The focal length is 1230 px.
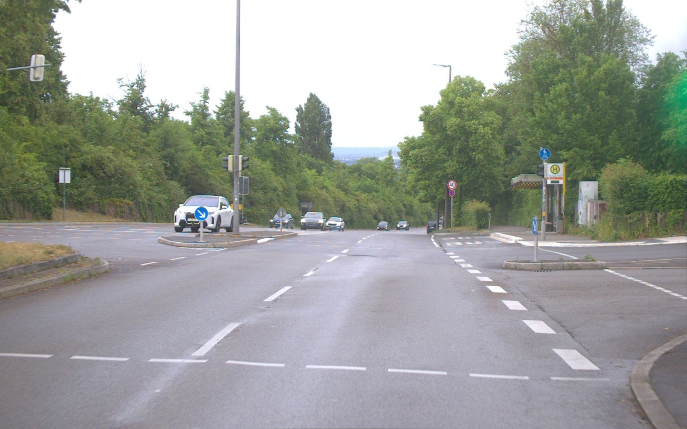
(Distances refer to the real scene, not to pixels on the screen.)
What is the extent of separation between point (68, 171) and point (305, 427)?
6688 cm

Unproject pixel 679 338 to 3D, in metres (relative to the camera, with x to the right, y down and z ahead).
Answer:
(4.00, 1.50, 14.50)

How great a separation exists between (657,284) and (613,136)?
32.4 m

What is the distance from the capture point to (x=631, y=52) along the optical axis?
5778cm

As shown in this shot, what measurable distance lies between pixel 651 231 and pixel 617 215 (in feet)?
10.0

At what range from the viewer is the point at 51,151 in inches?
2817

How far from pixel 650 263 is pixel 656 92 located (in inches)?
1082

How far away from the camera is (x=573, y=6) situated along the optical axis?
6149cm

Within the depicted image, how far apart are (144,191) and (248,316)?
62.2 metres

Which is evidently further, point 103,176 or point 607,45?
point 103,176

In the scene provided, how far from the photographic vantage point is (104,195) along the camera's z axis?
74.1m

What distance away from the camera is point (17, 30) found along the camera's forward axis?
2252cm

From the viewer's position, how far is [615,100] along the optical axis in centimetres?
5341

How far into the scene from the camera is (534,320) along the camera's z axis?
16583 mm

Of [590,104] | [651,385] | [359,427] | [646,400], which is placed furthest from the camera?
[590,104]

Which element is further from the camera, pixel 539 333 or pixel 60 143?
pixel 60 143

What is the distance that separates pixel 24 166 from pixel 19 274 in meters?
44.3

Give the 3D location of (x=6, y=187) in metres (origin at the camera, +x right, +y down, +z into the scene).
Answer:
(-15.79, -1.08, 57.83)

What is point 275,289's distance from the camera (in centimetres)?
2001

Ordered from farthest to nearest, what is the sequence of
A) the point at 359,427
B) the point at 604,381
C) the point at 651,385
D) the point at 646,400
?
the point at 604,381 → the point at 651,385 → the point at 646,400 → the point at 359,427

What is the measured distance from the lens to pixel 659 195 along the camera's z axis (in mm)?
42415

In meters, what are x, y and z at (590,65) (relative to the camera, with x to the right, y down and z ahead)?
(11.34, -6.55, 55.69)
